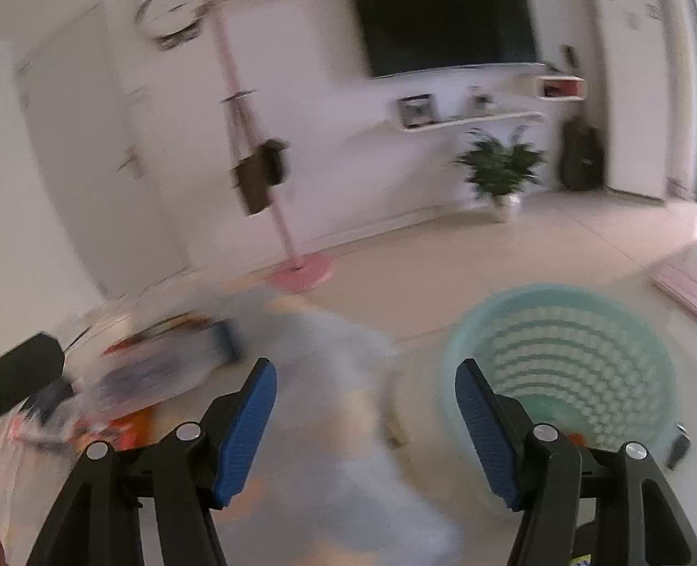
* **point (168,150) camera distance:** 1.5 m
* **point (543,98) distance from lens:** 1.5 m
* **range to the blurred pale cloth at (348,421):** 0.2 m
